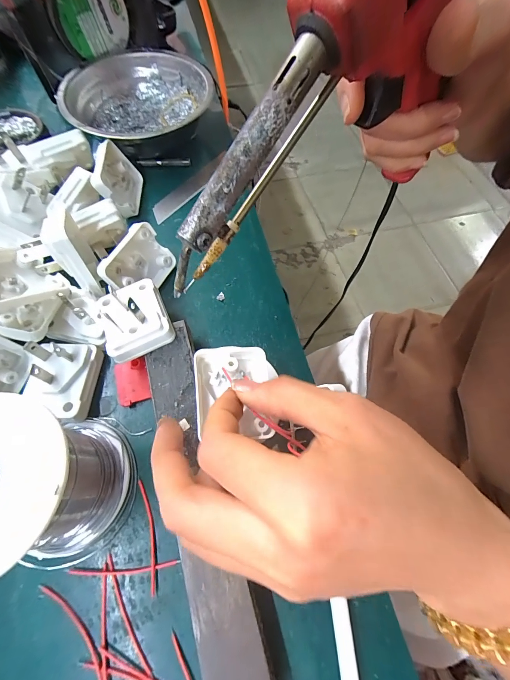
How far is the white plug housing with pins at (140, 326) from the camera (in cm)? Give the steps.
Endpoints: (105, 350), (171, 322)
Physical span ≈ 4.3 cm
Apparent span = sqrt((171 - 105)^2 + (350 - 322)^2) = 72 px
Focal length ≈ 290 px
Depth = focal length * physical span / apparent span = 290 * 4.3 / 72 = 17.3 cm
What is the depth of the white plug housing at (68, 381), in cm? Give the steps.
Endpoints: (27, 382), (97, 381)
Physical span ≈ 4.3 cm
Apparent span = sqrt((97 - 27)^2 + (382 - 381)^2) = 70 px
Depth = focal length * physical span / apparent span = 290 * 4.3 / 70 = 17.8 cm
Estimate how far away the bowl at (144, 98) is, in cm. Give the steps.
Endpoints: (56, 100), (213, 100)
Physical span ≈ 14.6 cm
Apparent span = 213 - 56 = 157 px
Depth = focal length * physical span / apparent span = 290 * 14.6 / 157 = 27.0 cm
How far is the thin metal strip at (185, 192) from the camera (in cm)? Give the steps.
Endpoints: (152, 211), (225, 152)
Physical span ≈ 8.3 cm
Apparent span = sqrt((225 - 152)^2 + (211 - 152)^2) = 94 px
Depth = focal length * physical span / apparent span = 290 * 8.3 / 94 = 25.6 cm
